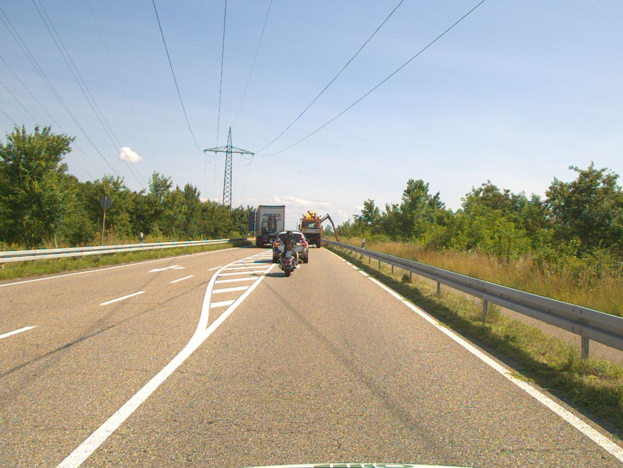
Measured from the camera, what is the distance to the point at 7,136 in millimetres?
30864

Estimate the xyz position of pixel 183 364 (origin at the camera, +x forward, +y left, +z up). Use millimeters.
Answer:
(7339, 1476, -1434)

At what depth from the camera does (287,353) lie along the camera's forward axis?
813 cm

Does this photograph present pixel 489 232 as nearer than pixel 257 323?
No

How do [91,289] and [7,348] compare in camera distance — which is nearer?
[7,348]

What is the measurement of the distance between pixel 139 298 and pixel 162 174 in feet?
139

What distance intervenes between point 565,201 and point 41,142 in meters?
26.7

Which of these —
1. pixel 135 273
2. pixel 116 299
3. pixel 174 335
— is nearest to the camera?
pixel 174 335

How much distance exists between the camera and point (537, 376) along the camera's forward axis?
271 inches

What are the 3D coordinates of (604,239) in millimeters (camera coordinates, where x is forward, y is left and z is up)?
(33791, -15979, -272)

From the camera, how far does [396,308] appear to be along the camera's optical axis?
13142 mm

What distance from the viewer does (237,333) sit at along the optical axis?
967 centimetres

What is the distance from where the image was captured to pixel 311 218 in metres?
68.7

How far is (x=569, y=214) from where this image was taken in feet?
109

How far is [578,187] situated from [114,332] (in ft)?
93.3

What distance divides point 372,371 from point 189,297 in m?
8.45

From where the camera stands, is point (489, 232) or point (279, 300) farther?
point (489, 232)

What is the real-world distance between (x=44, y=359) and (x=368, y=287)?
1161 cm

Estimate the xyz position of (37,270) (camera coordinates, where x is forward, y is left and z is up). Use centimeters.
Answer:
(2029, 872, -111)

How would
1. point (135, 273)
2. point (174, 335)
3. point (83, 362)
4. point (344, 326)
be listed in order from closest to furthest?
point (83, 362) → point (174, 335) → point (344, 326) → point (135, 273)

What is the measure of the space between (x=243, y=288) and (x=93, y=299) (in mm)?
4465

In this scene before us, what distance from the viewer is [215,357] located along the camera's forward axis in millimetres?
7786

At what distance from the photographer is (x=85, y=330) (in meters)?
9.80
